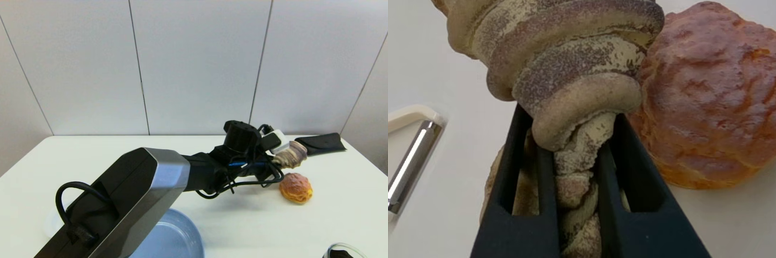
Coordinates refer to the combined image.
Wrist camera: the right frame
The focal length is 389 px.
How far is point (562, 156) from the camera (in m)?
0.088
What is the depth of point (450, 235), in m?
0.188
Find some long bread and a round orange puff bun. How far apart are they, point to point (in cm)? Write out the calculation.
Long bread: at (545, 10), depth ≈ 8.2 cm
Round orange puff bun: at (720, 93), depth ≈ 12.4 cm
Difference across the image ≈ 5.9 cm
Depth difference = 12.4 − 8.2 = 4.2 cm
Total distance = √(difference across the image² + depth difference²) = √(5.9² + 4.2²) = 7.2 cm
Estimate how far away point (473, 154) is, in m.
0.207
